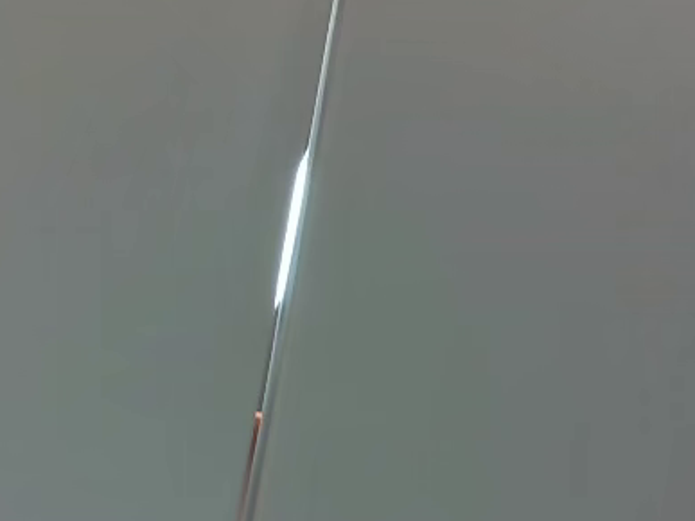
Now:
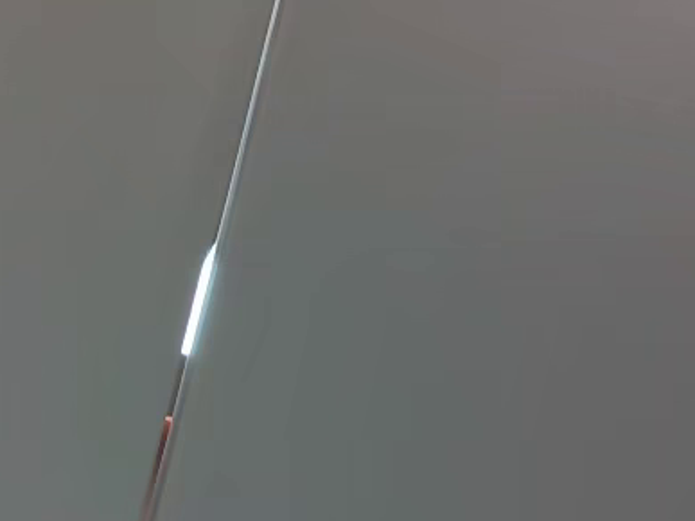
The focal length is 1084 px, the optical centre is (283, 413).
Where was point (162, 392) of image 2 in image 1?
[250, 387]
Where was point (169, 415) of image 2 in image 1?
[259, 411]
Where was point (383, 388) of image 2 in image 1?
[488, 365]
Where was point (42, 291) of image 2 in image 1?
[111, 287]
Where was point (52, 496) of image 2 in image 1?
[139, 508]
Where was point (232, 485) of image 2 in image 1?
[332, 483]
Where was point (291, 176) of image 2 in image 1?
[370, 141]
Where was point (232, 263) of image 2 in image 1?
[313, 240]
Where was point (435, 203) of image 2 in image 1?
[529, 158]
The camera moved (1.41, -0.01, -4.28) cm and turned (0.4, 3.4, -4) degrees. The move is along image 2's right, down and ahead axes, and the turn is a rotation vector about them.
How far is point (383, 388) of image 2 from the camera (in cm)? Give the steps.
Same point in image 1: (488, 365)
Lens distortion: small
Corrected for the turn = (488, 365) rotated by (-0.4, -3.4, 4) degrees = (425, 385)
Shift in x = 425 - 383 = 42 px
Pixels from centre = 425 - 283 = 142 px
Depth = (focal length · move right - pixels from centre · move ahead) / shift = (1084 · 1.41 - 142 · (-4.28)) / 42 = (1528.44 - (-607.76)) / 42 = 2136.2 / 42 = 50.9 cm
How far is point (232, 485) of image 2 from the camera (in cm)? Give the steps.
Same point in image 1: (332, 483)
Lens distortion: small
Corrected for the turn = (332, 483) rotated by (-0.4, -3.4, 4) degrees = (262, 492)
Shift in x = 262 - 232 = 30 px
Pixels from centre = 262 - 283 = -21 px
Depth = (focal length · move right - pixels from centre · move ahead) / shift = (1084 · 1.41 - (-21) · (-4.28)) / 30 = (1528.44 - 89.88) / 30 = 1438.56 / 30 = 48.0 cm
